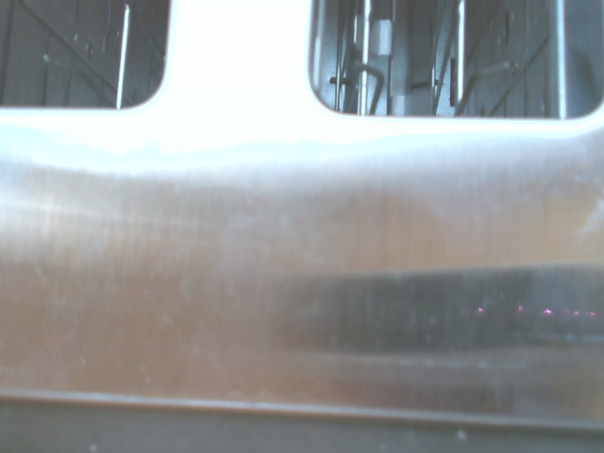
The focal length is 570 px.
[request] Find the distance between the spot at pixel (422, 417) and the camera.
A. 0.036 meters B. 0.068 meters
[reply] B
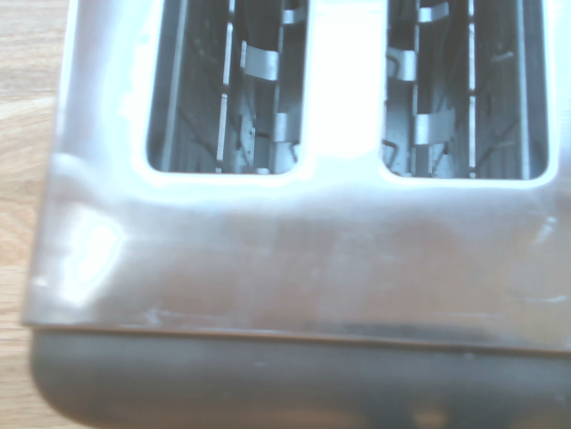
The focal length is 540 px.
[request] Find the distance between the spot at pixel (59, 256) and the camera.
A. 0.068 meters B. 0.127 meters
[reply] B
